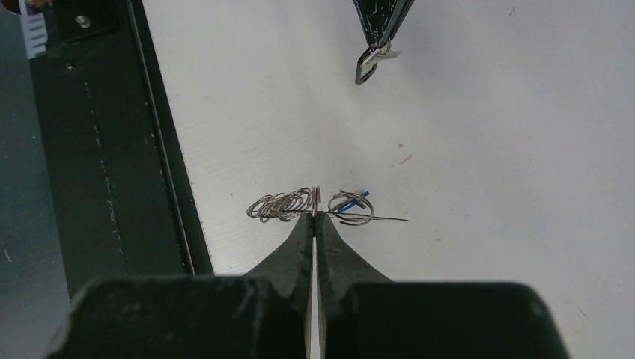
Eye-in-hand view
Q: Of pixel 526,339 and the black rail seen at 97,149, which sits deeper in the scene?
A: Between pixel 526,339 and the black rail seen at 97,149, the greater distance from the camera belongs to the black rail seen at 97,149.
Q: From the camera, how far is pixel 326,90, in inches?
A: The range from the camera to pixel 326,90 is 14.3 inches.
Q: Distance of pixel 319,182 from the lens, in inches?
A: Relative to the camera, pixel 319,182 sits at a depth of 13.8 inches.
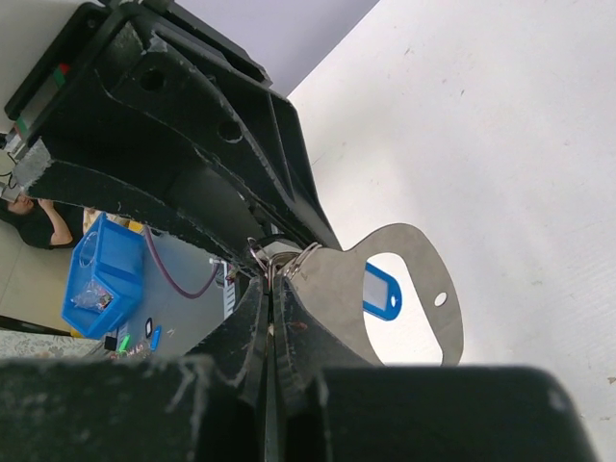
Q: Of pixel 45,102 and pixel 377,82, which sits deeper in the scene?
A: Between pixel 45,102 and pixel 377,82, the greater distance from the camera belongs to pixel 377,82.
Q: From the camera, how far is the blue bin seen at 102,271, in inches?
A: The range from the camera to the blue bin seen at 102,271 is 31.7 inches.
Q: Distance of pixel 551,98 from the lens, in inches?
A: Relative to the camera, pixel 551,98 sits at a depth of 15.0 inches.
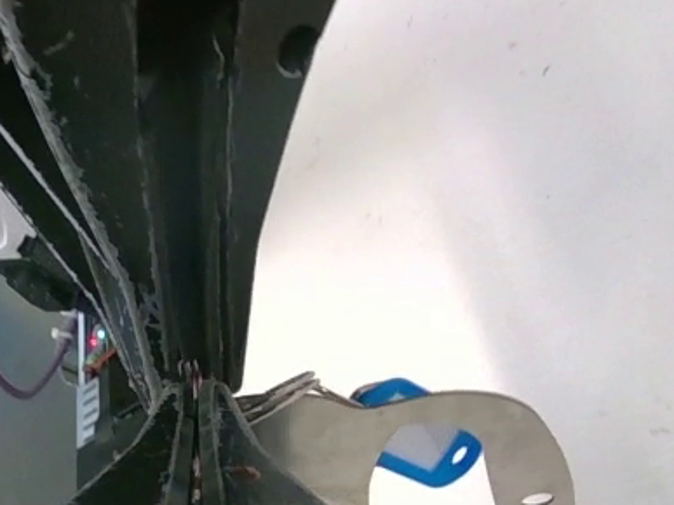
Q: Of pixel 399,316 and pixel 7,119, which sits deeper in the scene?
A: Between pixel 399,316 and pixel 7,119, the greater distance from the camera belongs to pixel 399,316.
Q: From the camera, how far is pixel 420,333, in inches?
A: The range from the camera to pixel 420,333 is 17.3 inches.
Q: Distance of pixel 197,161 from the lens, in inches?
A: Relative to the camera, pixel 197,161 sits at a depth of 5.1 inches.
